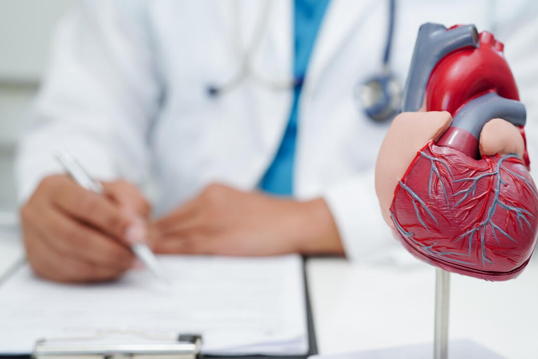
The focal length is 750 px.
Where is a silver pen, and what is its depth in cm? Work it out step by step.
Location: (99, 189)
Edges: (61, 150), (168, 282)
Size in pixels = √((168 - 61)² + (282 - 150)²) = 170 px
Actual size ≈ 13.0 cm
Distance = focal length · actual size / size in pixels = 750 · 13.0 / 170 = 57.4 cm
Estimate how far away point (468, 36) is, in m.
0.376
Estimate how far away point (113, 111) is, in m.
0.789
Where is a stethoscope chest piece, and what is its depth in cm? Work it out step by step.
Location: (380, 97)
Edges: (379, 122), (381, 75)
Size in pixels = √((381 - 379)² + (122 - 75)²) = 47 px
Actual size ≈ 4.5 cm
Distance = focal length · actual size / size in pixels = 750 · 4.5 / 47 = 71.8 cm
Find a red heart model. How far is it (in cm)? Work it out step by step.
Location: (453, 169)
Edges: (455, 27), (475, 276)
Size in pixels = √((475 - 455)² + (276 - 27)²) = 250 px
Actual size ≈ 12.1 cm
Distance = focal length · actual size / size in pixels = 750 · 12.1 / 250 = 36.3 cm
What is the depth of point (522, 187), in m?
0.357
